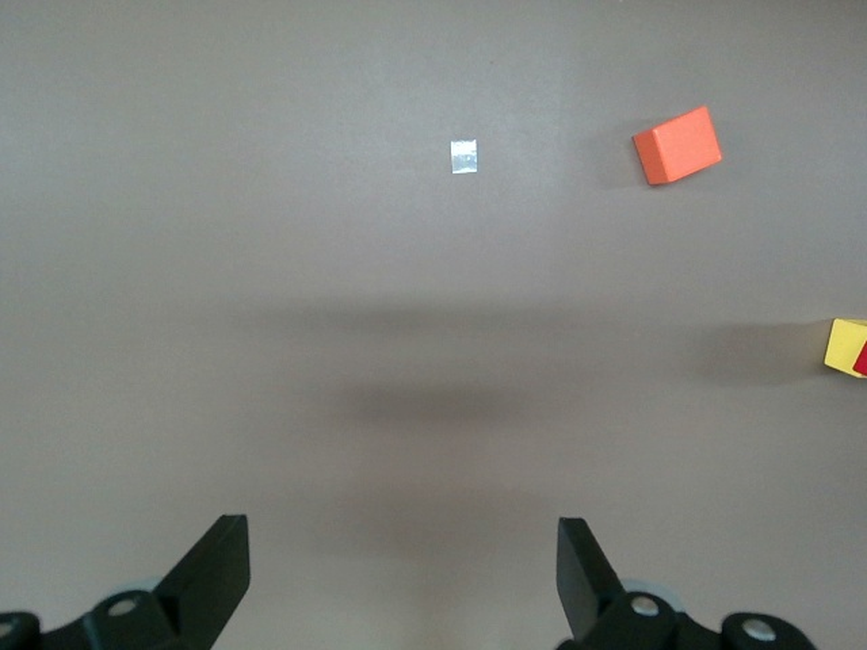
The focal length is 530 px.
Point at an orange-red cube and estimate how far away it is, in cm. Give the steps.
Position in the image: (679, 148)
Opposite edges: (668, 122), (690, 174)
Size in pixels = √((690 - 668)² + (174 - 122)²) = 56 px
True size ≈ 4.9 cm
Depth = focal length × true size / size in pixels = 530 × 4.9 / 56 = 46.4 cm
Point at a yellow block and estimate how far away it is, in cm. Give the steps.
Position in the image: (847, 339)
Opposite edges: (846, 320), (846, 373)
Size in pixels = 373 - 320 = 53 px
True size ≈ 5.3 cm
Depth = focal length × true size / size in pixels = 530 × 5.3 / 53 = 53.0 cm
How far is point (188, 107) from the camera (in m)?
0.493
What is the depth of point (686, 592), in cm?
60.8
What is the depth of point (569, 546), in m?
0.133
